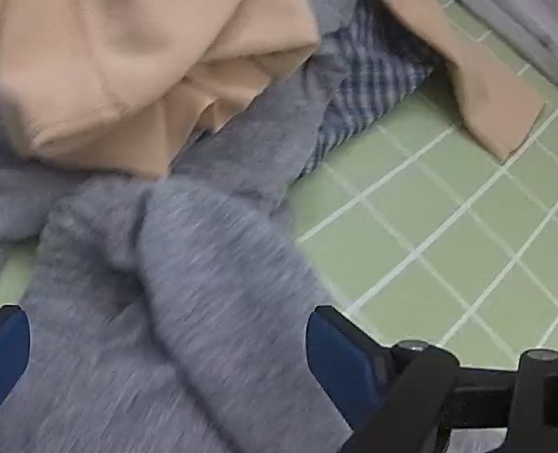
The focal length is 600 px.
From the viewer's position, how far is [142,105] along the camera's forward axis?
20.4 centimetres

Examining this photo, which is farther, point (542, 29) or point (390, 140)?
point (542, 29)

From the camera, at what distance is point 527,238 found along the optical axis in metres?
0.30

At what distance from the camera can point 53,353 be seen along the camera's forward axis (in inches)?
7.73

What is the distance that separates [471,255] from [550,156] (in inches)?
4.43

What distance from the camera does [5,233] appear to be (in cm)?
21.7

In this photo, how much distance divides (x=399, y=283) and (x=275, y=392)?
95 mm

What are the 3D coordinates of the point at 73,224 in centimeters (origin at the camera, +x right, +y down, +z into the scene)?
(-7.5, 0.0, 21.0)

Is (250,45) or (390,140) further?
(390,140)

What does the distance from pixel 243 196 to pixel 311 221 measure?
1.73 inches

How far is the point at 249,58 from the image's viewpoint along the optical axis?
0.24m

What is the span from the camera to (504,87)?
364mm

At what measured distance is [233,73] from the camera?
0.779ft

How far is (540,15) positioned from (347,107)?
0.20 meters

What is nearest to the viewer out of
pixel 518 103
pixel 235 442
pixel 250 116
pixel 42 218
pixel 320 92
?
pixel 235 442

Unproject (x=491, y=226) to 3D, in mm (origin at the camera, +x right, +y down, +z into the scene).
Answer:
(113, 1, 302)

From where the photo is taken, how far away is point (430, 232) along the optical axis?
11.39 inches
